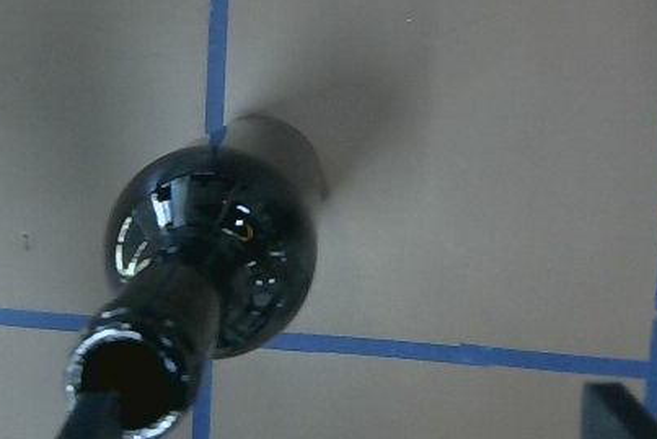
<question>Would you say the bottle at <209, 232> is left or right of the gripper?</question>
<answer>left</answer>
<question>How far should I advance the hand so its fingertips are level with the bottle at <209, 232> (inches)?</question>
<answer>around 3 inches</answer>
